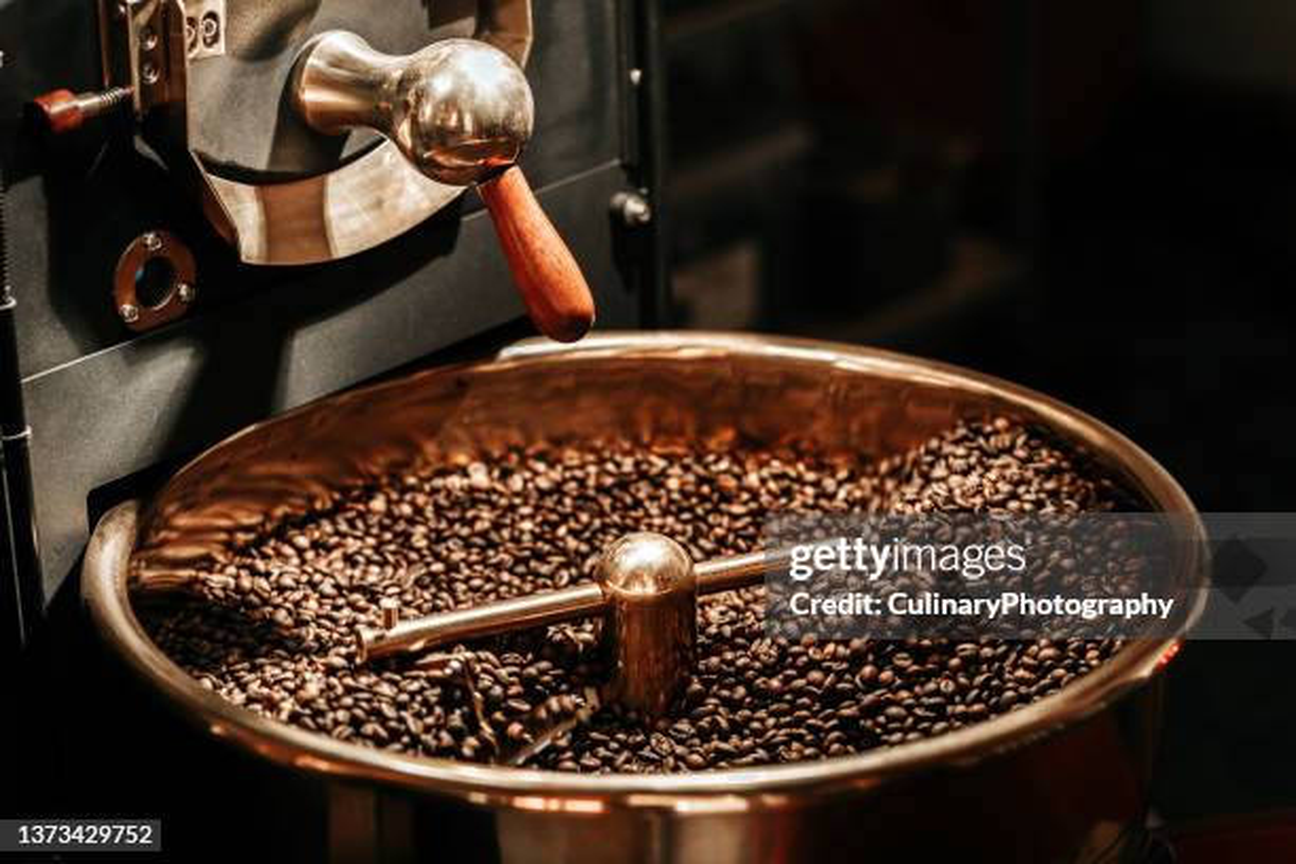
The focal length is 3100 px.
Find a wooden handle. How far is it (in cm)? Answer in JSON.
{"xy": [538, 259], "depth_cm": 154.8}
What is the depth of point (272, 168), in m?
1.568
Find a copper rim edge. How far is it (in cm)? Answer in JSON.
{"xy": [710, 782], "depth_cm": 133.1}
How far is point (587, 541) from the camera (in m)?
1.690
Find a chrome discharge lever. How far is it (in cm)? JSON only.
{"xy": [454, 147], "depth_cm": 149.0}
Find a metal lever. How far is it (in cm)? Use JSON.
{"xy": [619, 598], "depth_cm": 150.4}
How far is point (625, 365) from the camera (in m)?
1.726
